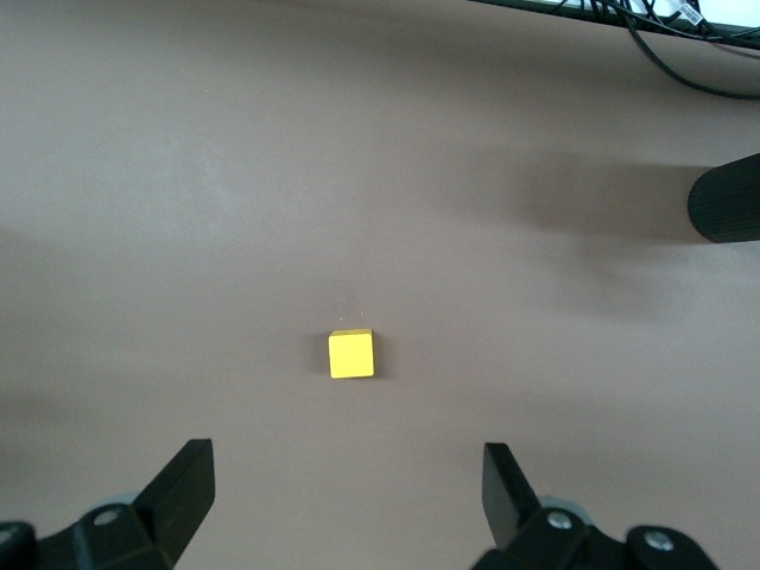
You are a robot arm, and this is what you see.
### How wide is the yellow block, for grasping purposes? Measure in centimetres.
roughly 4.9 cm

### please estimate depth for the yellow block
Measure in centimetres.
That's 52.6 cm.

